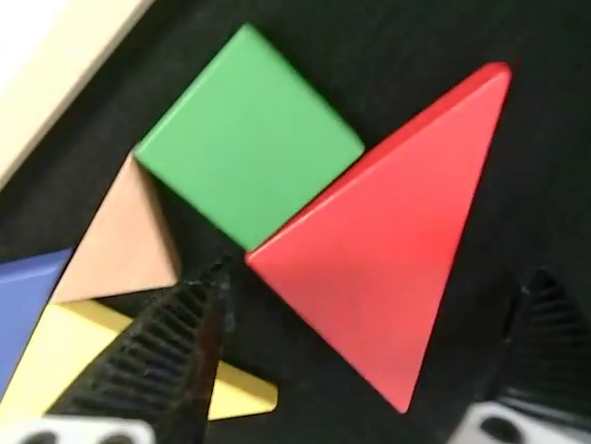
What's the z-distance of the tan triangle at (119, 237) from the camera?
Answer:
I'd say 11.4 cm.
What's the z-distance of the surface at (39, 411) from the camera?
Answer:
I'd say 13.9 cm.
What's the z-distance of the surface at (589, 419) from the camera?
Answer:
I'd say 8.0 cm.
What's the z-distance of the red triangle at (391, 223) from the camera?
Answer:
I'd say 11.6 cm.
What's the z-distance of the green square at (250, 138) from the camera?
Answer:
I'd say 10.3 cm.
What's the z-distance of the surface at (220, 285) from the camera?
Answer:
I'd say 11.4 cm.
